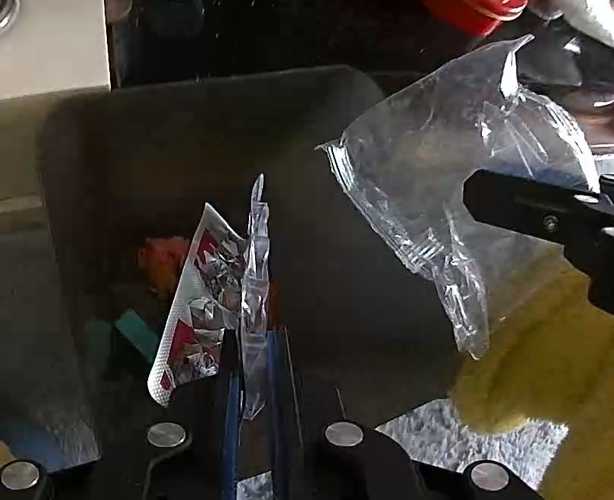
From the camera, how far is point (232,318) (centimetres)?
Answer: 15.8 centimetres
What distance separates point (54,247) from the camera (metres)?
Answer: 0.184 metres
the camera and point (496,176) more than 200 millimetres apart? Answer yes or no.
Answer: No
